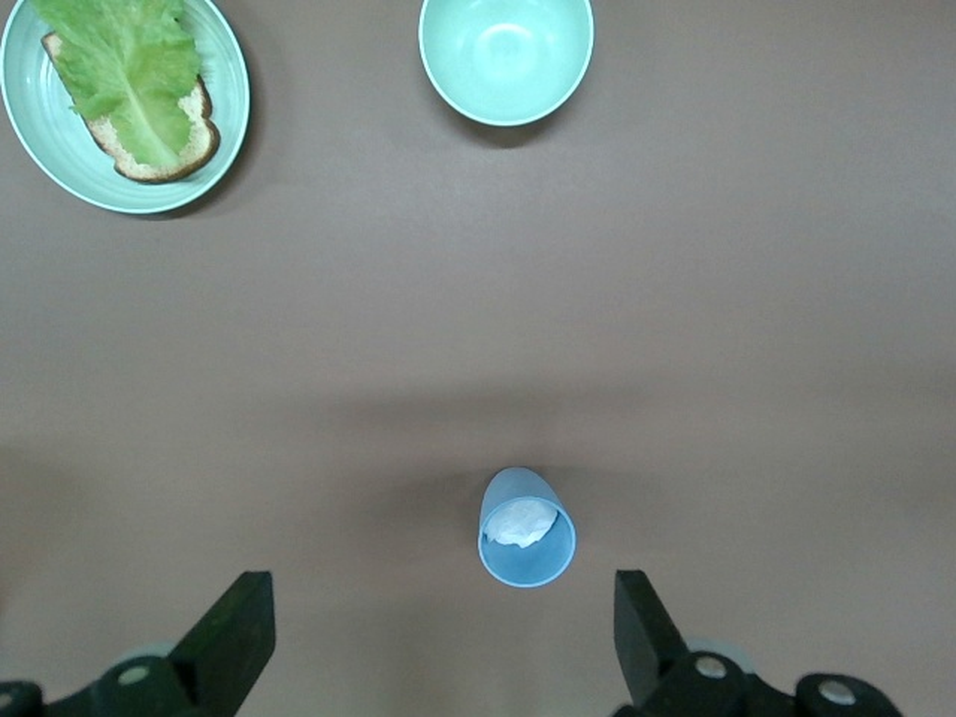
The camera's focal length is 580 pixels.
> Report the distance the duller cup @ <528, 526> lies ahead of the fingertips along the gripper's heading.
35.5 centimetres
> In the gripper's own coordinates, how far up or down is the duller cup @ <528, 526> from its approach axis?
down: 11.7 centimetres
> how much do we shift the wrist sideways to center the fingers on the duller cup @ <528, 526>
right: 5.1 centimetres
